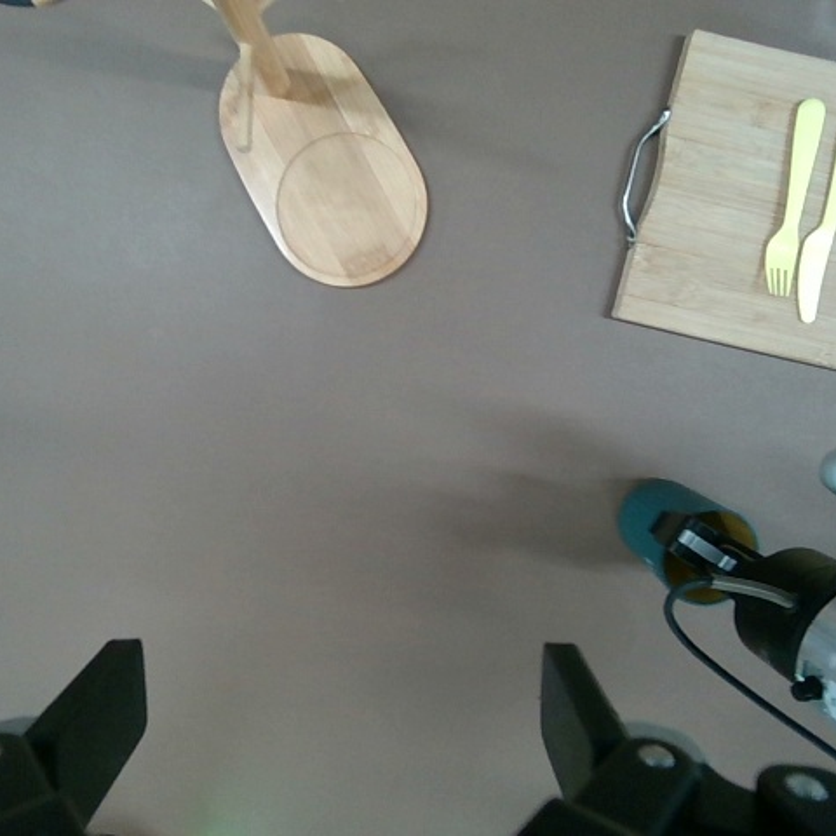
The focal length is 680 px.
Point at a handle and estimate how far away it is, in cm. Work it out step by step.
Location: (810, 112)
Endpoints: (789, 221), (813, 99)
Size in the image = sqrt((813 - 789)^2 + (221 - 99)^2) = 124 px
Actual size: about 9.7 cm
Depth = focal length * actual size / size in the image = 680 * 9.7 / 124 = 53.2 cm
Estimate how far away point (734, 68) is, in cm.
54.9
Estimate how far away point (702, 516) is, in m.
0.513
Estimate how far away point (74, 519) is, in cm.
63.0
